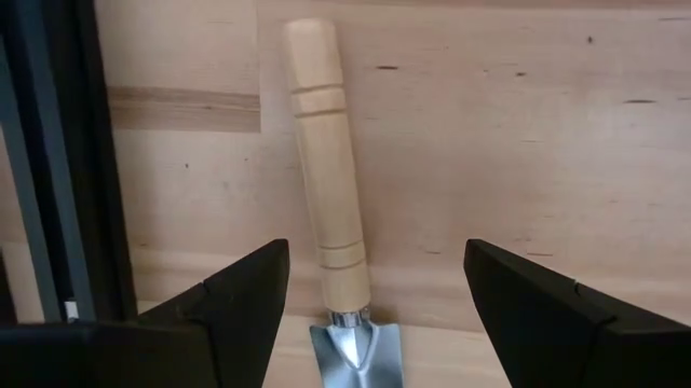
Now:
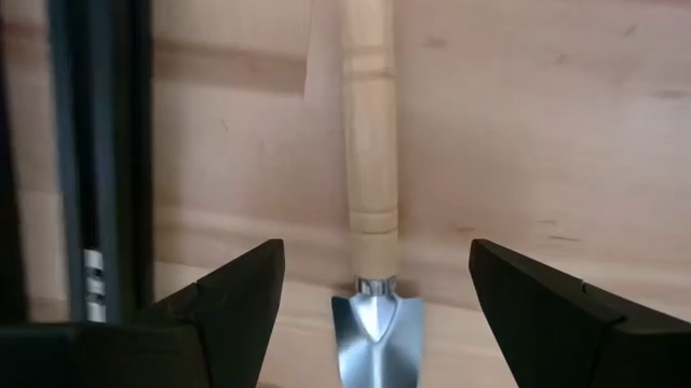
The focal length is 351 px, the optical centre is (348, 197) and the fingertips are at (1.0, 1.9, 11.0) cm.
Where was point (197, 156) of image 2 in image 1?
[164, 200]
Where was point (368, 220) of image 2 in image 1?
[335, 254]
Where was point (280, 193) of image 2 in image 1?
[248, 230]
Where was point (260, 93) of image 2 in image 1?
[217, 133]
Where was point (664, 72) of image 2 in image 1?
[632, 81]
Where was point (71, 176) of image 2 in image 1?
[37, 219]
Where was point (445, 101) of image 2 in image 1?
[403, 128]
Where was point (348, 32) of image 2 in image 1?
[293, 75]
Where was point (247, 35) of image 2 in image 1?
[198, 78]
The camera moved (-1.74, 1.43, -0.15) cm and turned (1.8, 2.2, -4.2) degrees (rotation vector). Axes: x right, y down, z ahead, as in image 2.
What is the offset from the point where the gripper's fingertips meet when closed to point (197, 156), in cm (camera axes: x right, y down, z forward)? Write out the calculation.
In image 1: (164, 200)
Lens distortion: small
With the camera's turn undone = (164, 200) rotated by (-1.8, -2.2, 4.2) degrees = (146, 197)
Disparity in x = 146 - 197 = -51 px
Pixels from centre = 146 - 348 = -202 px
Depth = (focal length · move right - pixels from centre · move ahead) / disparity = (351 · (-1.74) - (-202) · (-0.15)) / (-51) = (-610.74 - 30.3) / (-51) = -641.04 / (-51) = 12.6 cm
Right of the camera = (x - centre x) · depth / focal length = (197 - 348) · 12.6 / 351 = -5.4 cm
Down from the camera = (y - centre y) · depth / focal length = (156 - 197) · 12.6 / 351 = -1.5 cm
From the fingertips = (right, down, depth) - fingertips = (-5.4, -1.5, 12.6) - (1.0, 1.9, 11.0) = (-6.4, -3.4, 1.6) cm
Is that point where the fingertips would close? no
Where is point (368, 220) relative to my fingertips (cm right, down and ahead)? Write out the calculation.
In image 1: (335, 254)
Lens distortion: small
With the camera's turn undone = (335, 254) rotated by (-1.8, -2.2, 4.2) degrees = (317, 264)
Disparity in x = 317 - 368 = -51 px
Pixels from centre = 317 - 348 = -31 px
Depth = (focal length · move right - pixels from centre · move ahead) / disparity = (351 · (-1.74) - (-31) · (-0.15)) / (-51) = (-610.74 - 4.65) / (-51) = -615.39 / (-51) = 12.1 cm
Right of the camera = (x - centre x) · depth / focal length = (368 - 348) · 12.1 / 351 = 0.7 cm
Down from the camera = (y - centre y) · depth / focal length = (220 - 197) · 12.1 / 351 = 0.8 cm
From the fingertips = (right, down, depth) - fingertips = (0.7, 0.8, 12.1) - (1.0, 1.9, 11.0) = (-0.3, -1.1, 1.1) cm
Is that point where the fingertips would close? maybe
